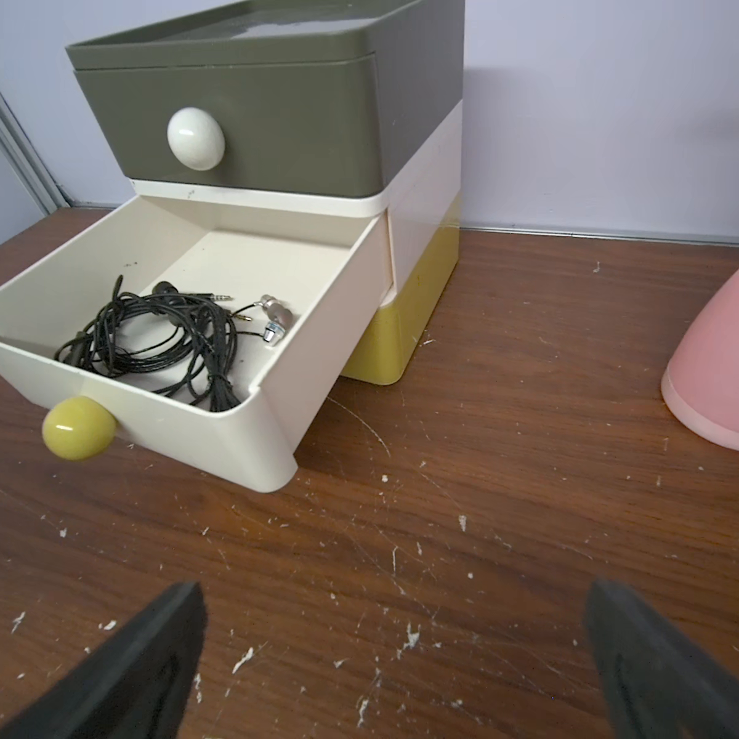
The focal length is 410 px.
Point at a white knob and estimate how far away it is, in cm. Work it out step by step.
Position in the image: (193, 132)
Edges: (173, 153), (217, 124)
Size in the image = sqrt((217 - 173)**2 + (153 - 124)**2) = 53 px
Actual size ~ 2.9 cm
Distance = focal length * actual size / size in the image = 410 * 2.9 / 53 = 22.4 cm
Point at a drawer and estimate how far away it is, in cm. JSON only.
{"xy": [242, 252], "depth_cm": 33.2}
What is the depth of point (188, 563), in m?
0.26
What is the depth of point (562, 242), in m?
0.47
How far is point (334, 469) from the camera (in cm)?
29.7
